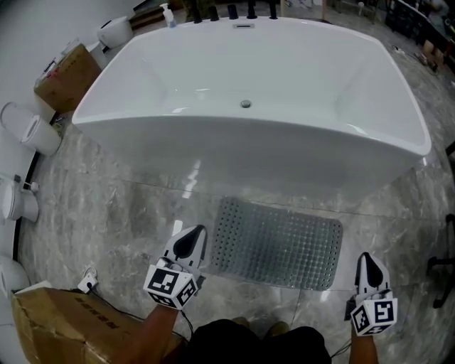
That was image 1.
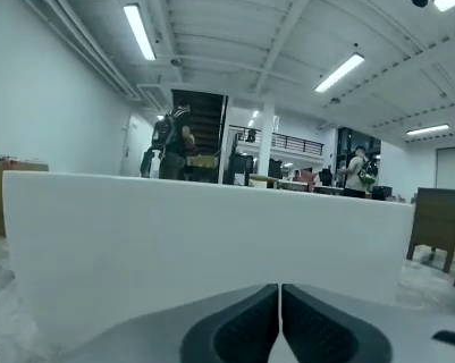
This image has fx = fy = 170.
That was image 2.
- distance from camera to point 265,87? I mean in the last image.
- around 3.66 m
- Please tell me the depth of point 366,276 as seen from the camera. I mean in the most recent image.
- around 0.36 m
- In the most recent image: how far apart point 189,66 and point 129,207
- around 3.87 m
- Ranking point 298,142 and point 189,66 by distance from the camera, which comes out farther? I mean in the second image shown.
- point 298,142
